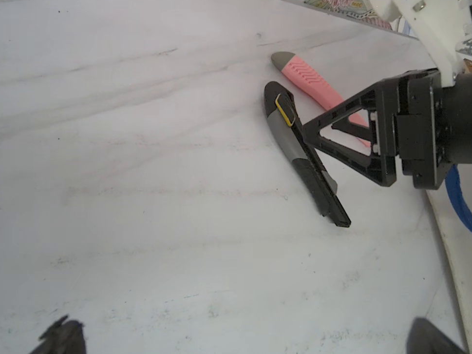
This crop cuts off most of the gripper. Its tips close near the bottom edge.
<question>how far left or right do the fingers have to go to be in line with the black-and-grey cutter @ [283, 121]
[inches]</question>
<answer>From here, 1.4 inches right.</answer>
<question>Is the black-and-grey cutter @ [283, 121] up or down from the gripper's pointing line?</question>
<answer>It's down in the gripper's frame.</answer>
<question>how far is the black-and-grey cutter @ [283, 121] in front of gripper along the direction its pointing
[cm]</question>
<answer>About 24.2 centimeters, forward only.</answer>
